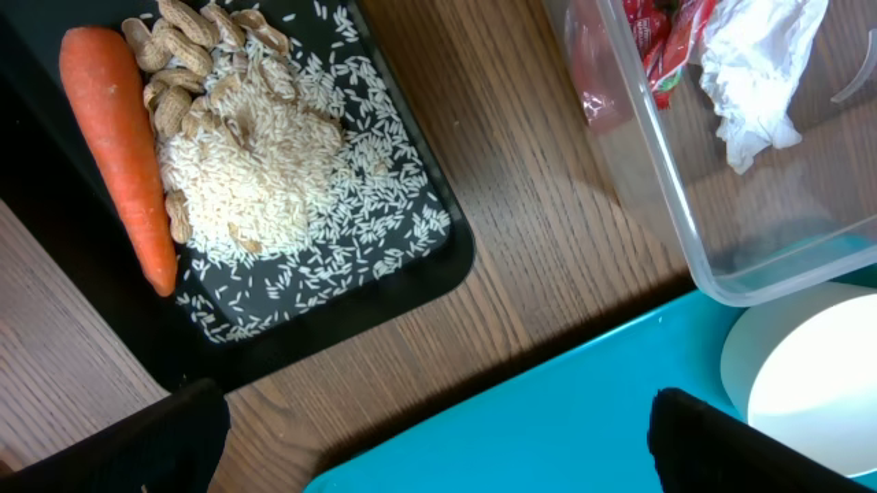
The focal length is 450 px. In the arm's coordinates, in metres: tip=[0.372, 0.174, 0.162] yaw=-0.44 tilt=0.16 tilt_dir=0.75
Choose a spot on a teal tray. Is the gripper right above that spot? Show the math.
Teal tray: at (546, 436)
Spot straight below the gripper: (422, 219)
Offset right in the image: about 0.084 m
Offset up in the image: about -0.154 m
Image right, in the arm's axes = (cos(yaw), sin(yaw)) = (cos(-0.44), sin(-0.44)) = (0.905, -0.426)
Image up, in the arm's axes = (-sin(yaw), cos(yaw)) = (0.426, 0.905)
Move = offset right * image right + offset up * image up = 0.084 * (0.905, -0.426) + (-0.154) * (0.426, 0.905) = (0.010, -0.175) m
New position = tip + move = (0.372, 0.174) + (0.010, -0.175) = (0.382, -0.001) m
Length of the move = sqrt(0.010^2 + (-0.175)^2) = 0.175 m
Lined up (within 0.02 m)? 0.175 >= 0.02, so no
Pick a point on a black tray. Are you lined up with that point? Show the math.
Black tray: at (52, 192)
Spot straight below the gripper: (422, 219)
Offset right in the image: about -0.188 m
Offset up in the image: about 0.019 m
Image right, in the arm's axes = (cos(yaw), sin(yaw)) = (cos(-0.44), sin(-0.44)) = (0.905, -0.426)
Image up, in the arm's axes = (-sin(yaw), cos(yaw)) = (0.426, 0.905)
Move = offset right * image right + offset up * image up = -0.188 * (0.905, -0.426) + 0.019 * (0.426, 0.905) = (-0.162, 0.097) m
New position = tip + move = (0.372, 0.174) + (-0.162, 0.097) = (0.210, 0.271) m
Length of the move = sqrt((-0.162)^2 + 0.097^2) = 0.189 m
Lined up (within 0.02 m)? 0.189 >= 0.02, so no
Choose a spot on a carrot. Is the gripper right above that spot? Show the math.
Carrot: at (102, 81)
Spot straight below the gripper: (422, 219)
Offset right in the image: about -0.144 m
Offset up in the image: about 0.071 m
Image right, in the arm's axes = (cos(yaw), sin(yaw)) = (cos(-0.44), sin(-0.44)) = (0.905, -0.426)
Image up, in the arm's axes = (-sin(yaw), cos(yaw)) = (0.426, 0.905)
Move = offset right * image right + offset up * image up = -0.144 * (0.905, -0.426) + 0.071 * (0.426, 0.905) = (-0.100, 0.126) m
New position = tip + move = (0.372, 0.174) + (-0.100, 0.126) = (0.272, 0.300) m
Length of the move = sqrt((-0.100)^2 + 0.126^2) = 0.161 m
Lined up (within 0.02 m)? 0.161 >= 0.02, so no
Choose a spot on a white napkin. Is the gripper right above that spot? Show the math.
White napkin: at (759, 32)
Spot straight below the gripper: (422, 219)
Offset right in the image: about 0.155 m
Offset up in the image: about 0.095 m
Image right, in the arm's axes = (cos(yaw), sin(yaw)) = (cos(-0.44), sin(-0.44)) = (0.905, -0.426)
Image up, in the arm's axes = (-sin(yaw), cos(yaw)) = (0.426, 0.905)
Move = offset right * image right + offset up * image up = 0.155 * (0.905, -0.426) + 0.095 * (0.426, 0.905) = (0.181, 0.020) m
New position = tip + move = (0.372, 0.174) + (0.181, 0.020) = (0.553, 0.194) m
Length of the move = sqrt(0.181^2 + 0.020^2) = 0.182 m
Lined up (within 0.02 m)? 0.182 >= 0.02, so no
